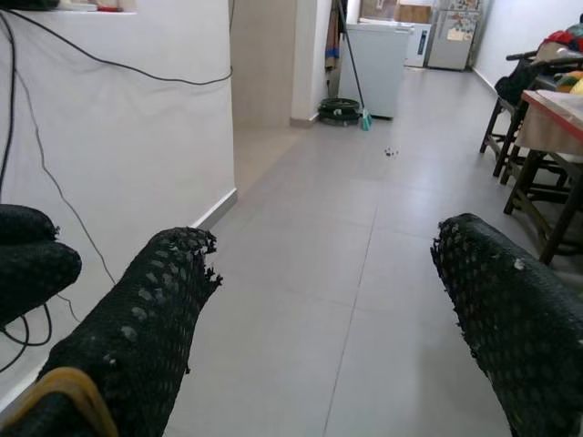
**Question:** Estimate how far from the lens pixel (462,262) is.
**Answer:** ~91 mm

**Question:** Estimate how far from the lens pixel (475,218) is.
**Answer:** ~98 mm

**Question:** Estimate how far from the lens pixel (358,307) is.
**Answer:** ~1244 mm

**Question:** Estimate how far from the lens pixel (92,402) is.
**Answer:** ~84 mm

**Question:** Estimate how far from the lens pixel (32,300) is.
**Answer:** ~129 mm

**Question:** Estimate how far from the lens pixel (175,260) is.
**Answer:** ~92 mm

